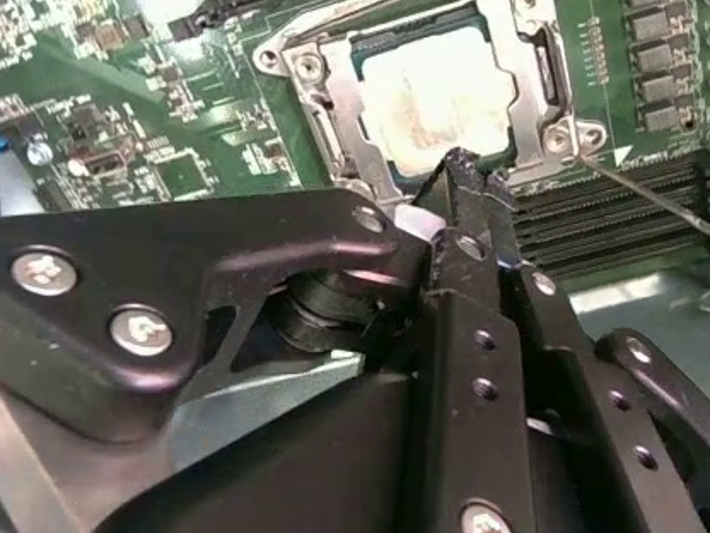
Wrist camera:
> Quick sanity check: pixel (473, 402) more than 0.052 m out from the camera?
yes
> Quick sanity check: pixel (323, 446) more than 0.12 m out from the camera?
no
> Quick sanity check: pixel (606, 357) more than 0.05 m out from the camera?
yes
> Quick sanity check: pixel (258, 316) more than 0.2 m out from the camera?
no
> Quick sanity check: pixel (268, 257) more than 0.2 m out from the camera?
no
